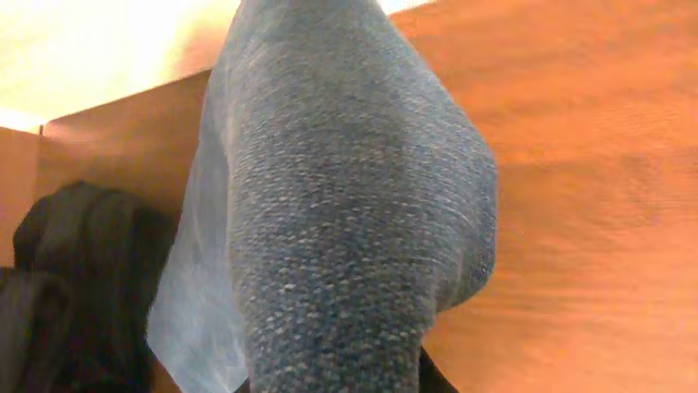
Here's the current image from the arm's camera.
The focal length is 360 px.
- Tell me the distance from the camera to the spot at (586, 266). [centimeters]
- 22.2 centimeters.
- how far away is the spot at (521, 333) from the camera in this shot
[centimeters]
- 23.3 centimeters.
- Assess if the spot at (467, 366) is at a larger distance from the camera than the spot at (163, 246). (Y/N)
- N.
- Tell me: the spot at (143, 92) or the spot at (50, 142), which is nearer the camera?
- The spot at (143, 92).
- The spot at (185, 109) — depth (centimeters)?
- 41.8 centimeters.
